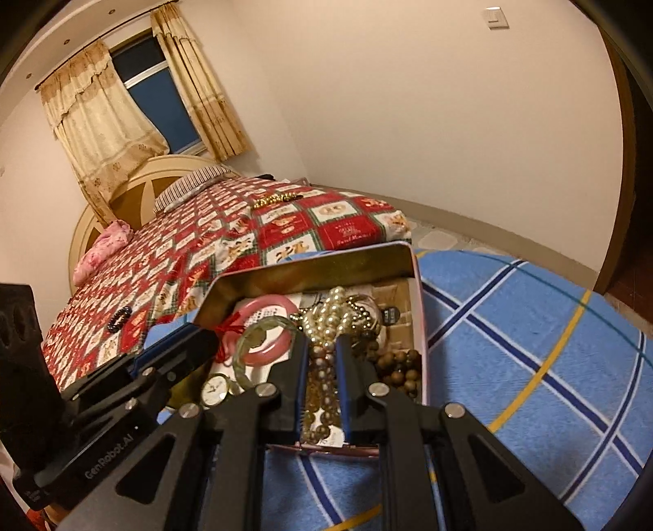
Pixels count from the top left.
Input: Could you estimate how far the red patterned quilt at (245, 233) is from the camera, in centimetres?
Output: 46.1 centimetres.
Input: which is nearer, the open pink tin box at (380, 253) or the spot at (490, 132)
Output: The open pink tin box at (380, 253).
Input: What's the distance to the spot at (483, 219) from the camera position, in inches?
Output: 40.0 inches.
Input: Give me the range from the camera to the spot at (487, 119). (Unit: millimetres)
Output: 671 millimetres.
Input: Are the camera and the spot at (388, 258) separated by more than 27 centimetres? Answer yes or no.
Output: No.
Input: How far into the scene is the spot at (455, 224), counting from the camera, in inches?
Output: 46.7 inches.
